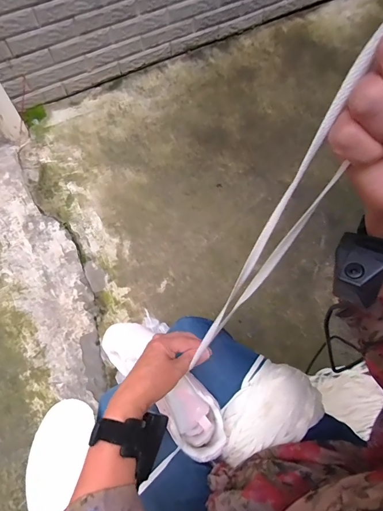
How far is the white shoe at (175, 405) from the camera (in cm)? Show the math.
Edges: (117, 323), (217, 458)
Actual span parallel to the image plane ≈ 29.7 cm
Span in pixels = √((217 − 117)² + (458 − 323)²) = 168 px
Focal length ≈ 320 px
Depth = focal length × actual span ÷ span in pixels = 320 × 29.7 ÷ 168 = 56.6 cm
